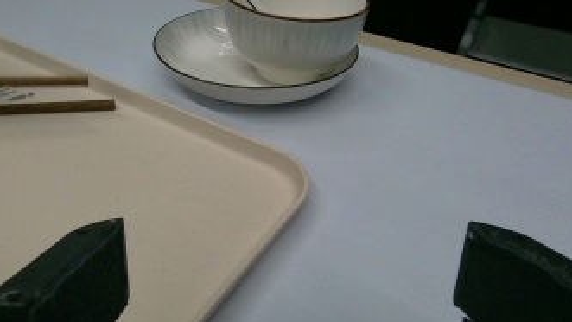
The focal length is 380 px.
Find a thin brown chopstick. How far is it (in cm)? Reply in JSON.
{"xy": [102, 104], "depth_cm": 29.2}
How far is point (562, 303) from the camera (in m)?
0.065
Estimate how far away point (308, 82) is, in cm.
30.2
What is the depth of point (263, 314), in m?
0.180
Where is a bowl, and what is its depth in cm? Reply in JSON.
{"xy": [292, 35], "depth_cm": 26.4}
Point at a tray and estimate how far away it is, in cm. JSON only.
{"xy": [0, 180], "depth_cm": 23.5}
